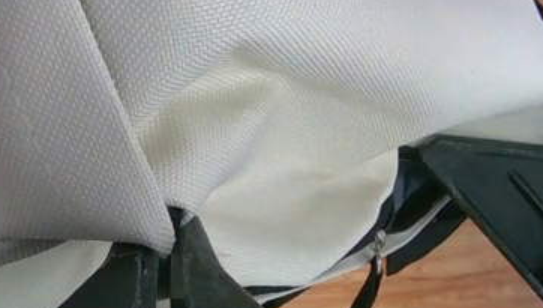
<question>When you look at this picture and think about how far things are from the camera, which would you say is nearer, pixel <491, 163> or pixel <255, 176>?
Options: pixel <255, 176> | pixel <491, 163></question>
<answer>pixel <255, 176></answer>
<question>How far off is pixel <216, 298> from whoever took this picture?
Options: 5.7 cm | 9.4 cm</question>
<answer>9.4 cm</answer>
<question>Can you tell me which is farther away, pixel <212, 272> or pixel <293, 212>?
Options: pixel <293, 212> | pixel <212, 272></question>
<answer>pixel <293, 212></answer>
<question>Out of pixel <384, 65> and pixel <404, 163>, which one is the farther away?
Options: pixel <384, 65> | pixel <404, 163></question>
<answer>pixel <404, 163></answer>
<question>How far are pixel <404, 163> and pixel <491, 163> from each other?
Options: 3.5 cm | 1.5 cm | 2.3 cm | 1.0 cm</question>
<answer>3.5 cm</answer>
